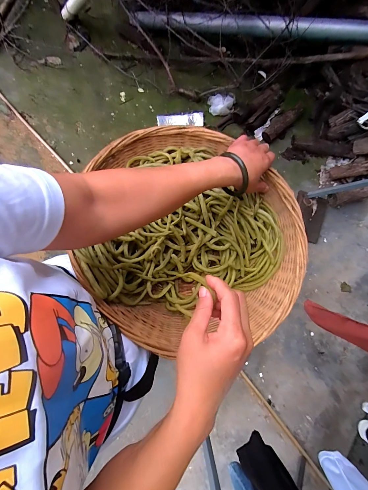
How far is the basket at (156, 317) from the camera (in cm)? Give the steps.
Endpoints: (68, 253), (307, 253)
True size ≈ 45.6 cm
Size in pixels = 307 − 68 = 239 px
Focal length ≈ 240 px
Distance = focal length × true size / size in pixels = 240 × 45.6 / 239 = 45.8 cm
